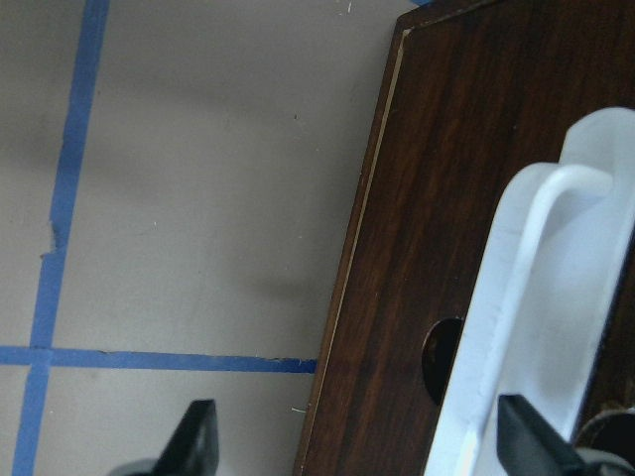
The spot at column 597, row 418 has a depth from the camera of 138 mm.
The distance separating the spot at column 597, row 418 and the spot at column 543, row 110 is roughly 109 mm.
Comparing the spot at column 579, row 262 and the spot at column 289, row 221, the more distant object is the spot at column 289, row 221.
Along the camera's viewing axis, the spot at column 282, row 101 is 261 mm out.
